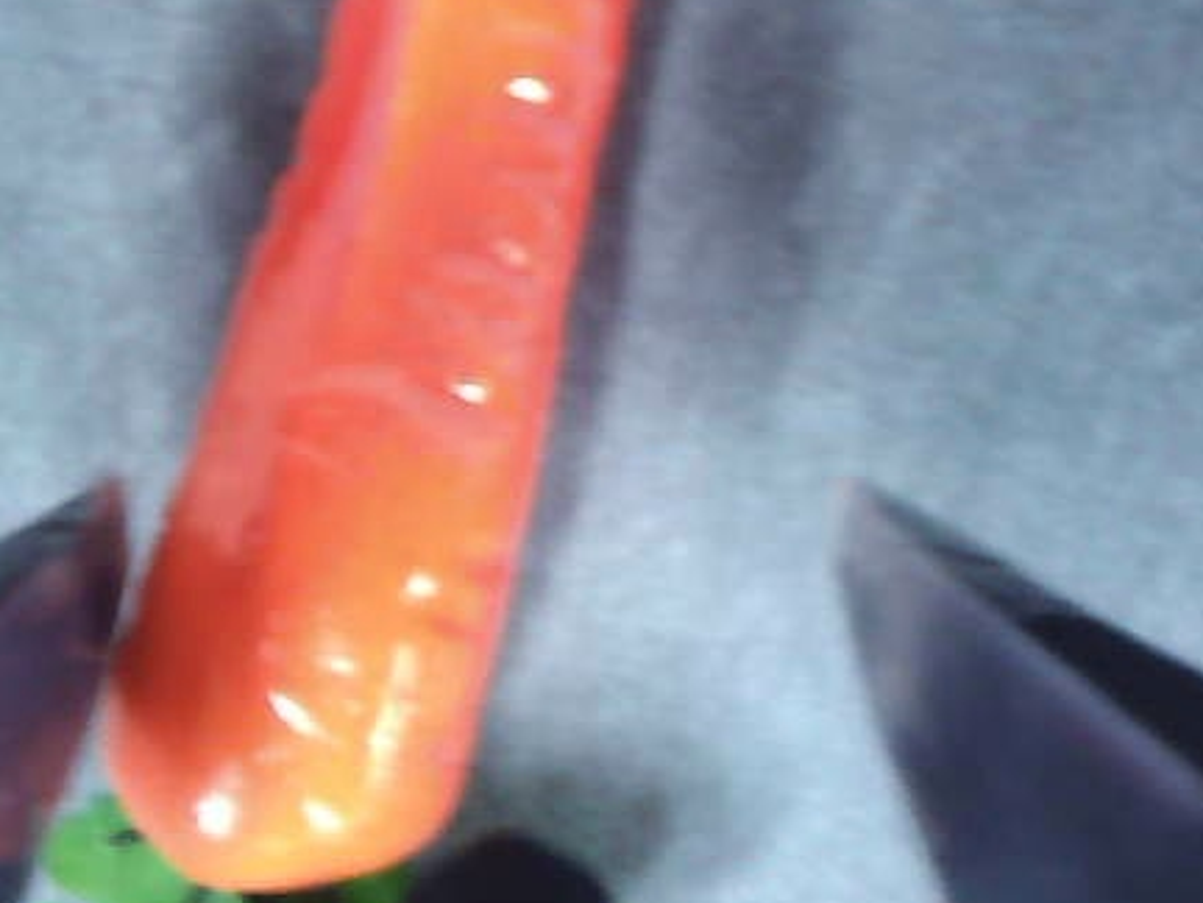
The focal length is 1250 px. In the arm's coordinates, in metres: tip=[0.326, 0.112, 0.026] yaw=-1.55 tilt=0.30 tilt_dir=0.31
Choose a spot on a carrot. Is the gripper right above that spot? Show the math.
Carrot: pixel (307, 659)
Going straight down, the gripper lands at: (486, 514)
Error right in the image ≈ -0.015 m
Error up in the image ≈ -0.009 m
Image right, in the arm's axes = (cos(yaw), sin(yaw)) = (cos(-1.55), sin(-1.55)) = (0.021, -1.000)
Image up, in the arm's axes = (-sin(yaw), cos(yaw)) = (1.000, 0.021)
Move = error right × image right + error up × image up = -0.015 × (0.021, -1.000) + (-0.009) × (1.000, 0.021) = (-0.009, 0.015) m
New position = tip + move = (0.326, 0.112) + (-0.009, 0.015) = (0.317, 0.127) m
Length of the move = √((-0.009)² + 0.015²) = 0.017 m
Lined up (within 0.02 m)? 0.017 < 0.02, so yes
